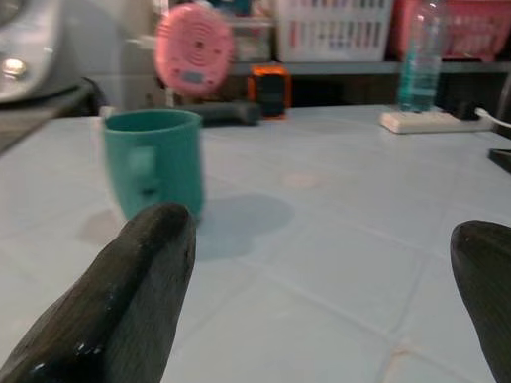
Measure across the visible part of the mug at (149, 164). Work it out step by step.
Actual size: about 7.6 cm
Opposite edges: (105, 164), (202, 164)
Apparent size = 202 - 105 = 97 px
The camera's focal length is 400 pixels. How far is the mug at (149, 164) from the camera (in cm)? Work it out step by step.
Depth = focal length * actual size / apparent size = 400 * 7.6 / 97 = 31.3 cm
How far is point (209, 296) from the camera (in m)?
0.278
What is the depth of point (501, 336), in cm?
7.8
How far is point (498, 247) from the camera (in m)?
0.082
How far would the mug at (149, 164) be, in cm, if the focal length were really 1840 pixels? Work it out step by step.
Depth = focal length * actual size / apparent size = 1840 * 7.6 / 97 = 144.2 cm
